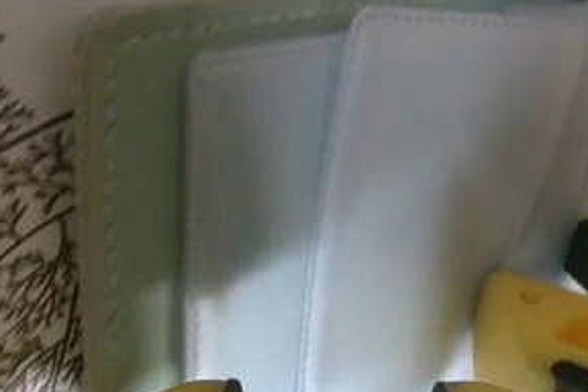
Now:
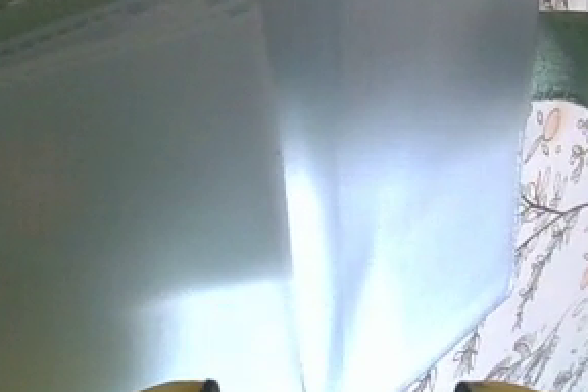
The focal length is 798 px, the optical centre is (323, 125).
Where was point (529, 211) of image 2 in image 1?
out of view
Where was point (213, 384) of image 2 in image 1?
on the gripper
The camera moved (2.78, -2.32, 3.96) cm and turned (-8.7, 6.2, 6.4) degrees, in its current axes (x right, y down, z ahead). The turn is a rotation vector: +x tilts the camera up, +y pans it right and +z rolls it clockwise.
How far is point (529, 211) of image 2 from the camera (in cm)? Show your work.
In image 1: out of view, so can't triangulate
Estimated depth ≈ 21.2 cm
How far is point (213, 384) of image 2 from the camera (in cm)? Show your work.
In image 1: it moves with the camera, so can't triangulate
Estimated depth ≈ 8.8 cm
